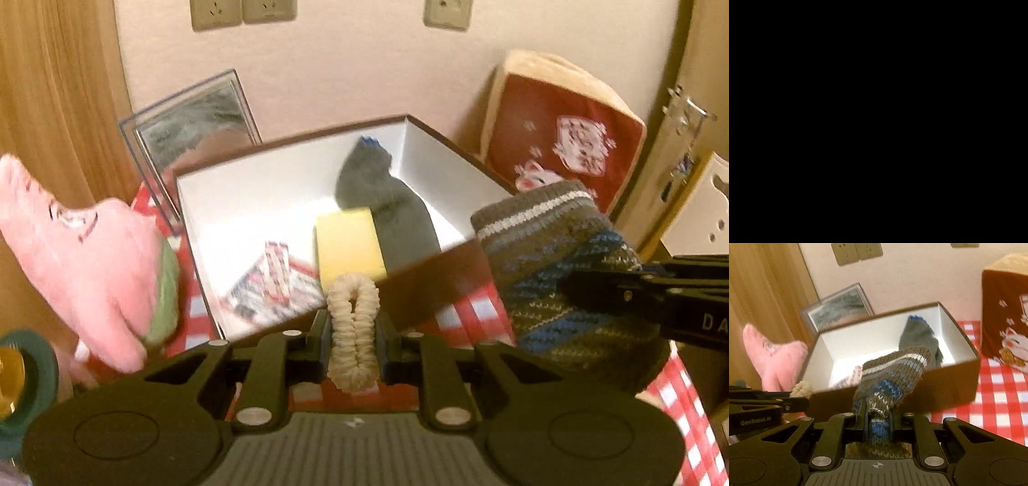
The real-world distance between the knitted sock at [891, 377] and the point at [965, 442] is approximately 7.8 cm.
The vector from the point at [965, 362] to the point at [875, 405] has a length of 21.8 cm.
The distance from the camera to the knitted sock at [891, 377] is 13.6 cm.
